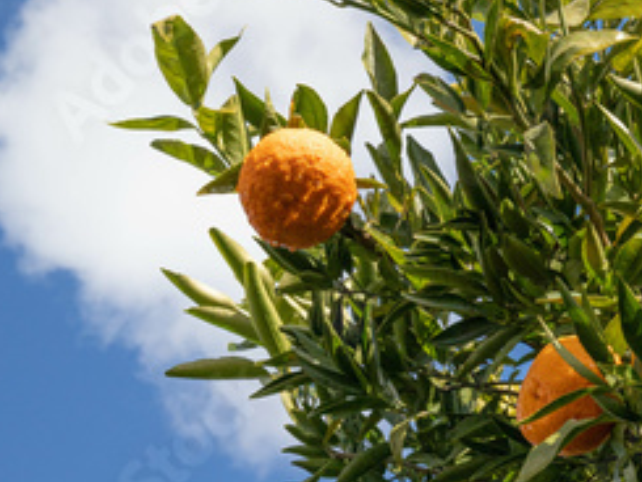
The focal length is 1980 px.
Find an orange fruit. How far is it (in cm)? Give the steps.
Position in the image: (297, 187)
Edges: (292, 247), (302, 127)
Apparent size = √((302 − 292)² + (247 − 127)²) = 120 px
Physical size ≈ 7.1 cm
Distance from the camera = focal length × physical size / apparent size = 1980 × 7.1 / 120 = 117.2 cm
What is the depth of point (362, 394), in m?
1.23
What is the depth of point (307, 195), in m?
1.16
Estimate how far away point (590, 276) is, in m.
1.13
